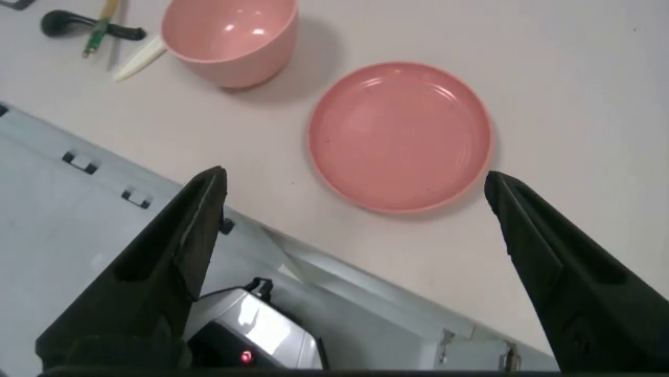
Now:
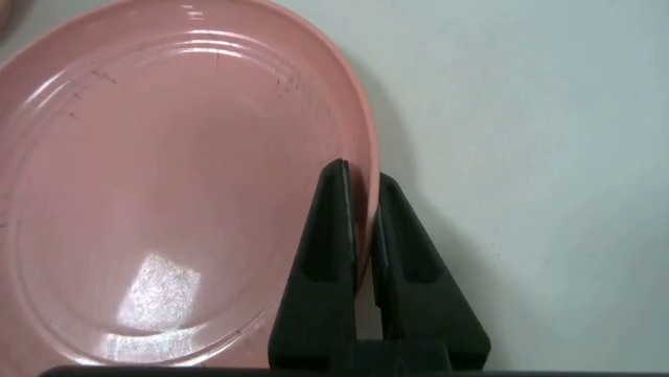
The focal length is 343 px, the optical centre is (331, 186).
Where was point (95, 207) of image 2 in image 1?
[360, 142]
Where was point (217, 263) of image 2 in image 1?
[417, 165]
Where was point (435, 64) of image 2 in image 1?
[503, 103]
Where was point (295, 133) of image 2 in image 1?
[446, 122]
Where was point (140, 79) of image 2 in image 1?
[375, 95]
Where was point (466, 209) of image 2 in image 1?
[516, 156]
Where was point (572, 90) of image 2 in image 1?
[559, 119]
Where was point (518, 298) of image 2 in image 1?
[536, 187]
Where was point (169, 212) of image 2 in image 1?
[394, 146]
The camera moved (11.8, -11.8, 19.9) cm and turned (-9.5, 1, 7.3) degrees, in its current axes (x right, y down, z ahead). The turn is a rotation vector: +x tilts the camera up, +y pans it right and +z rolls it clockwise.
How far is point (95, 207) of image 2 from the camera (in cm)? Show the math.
In image 1: (360, 142)
Lens distortion: small
Corrected for the turn = (360, 142) rotated by (9.5, -1, -7.3) degrees = (345, 79)
Disparity in x = 345 - 95 = 250 px
Pixels from centre = 345 - 331 = 14 px
Depth = (focal length * move right - pixels from centre * move ahead) / disparity = (343 * 11.8 - 14 * 19.9) / 250 = (4047.4 - 278.6) / 250 = 3768.8 / 250 = 15.1 cm
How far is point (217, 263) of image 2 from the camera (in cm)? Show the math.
In image 1: (417, 165)
Lens distortion: small
Corrected for the turn = (417, 165) rotated by (9.5, -1, -7.3) degrees = (406, 96)
Disparity in x = 406 - 217 = 189 px
Pixels from centre = 406 - 331 = 75 px
Depth = (focal length * move right - pixels from centre * move ahead) / disparity = (343 * 11.8 - 75 * 19.9) / 189 = (4047.4 - 1492.5) / 189 = 2554.9 / 189 = 13.5 cm
